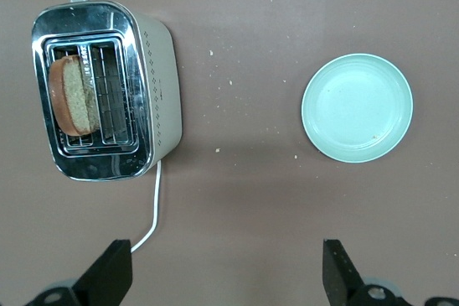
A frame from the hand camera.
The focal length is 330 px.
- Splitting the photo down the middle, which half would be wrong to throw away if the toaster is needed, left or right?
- left
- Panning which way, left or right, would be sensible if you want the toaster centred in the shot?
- left
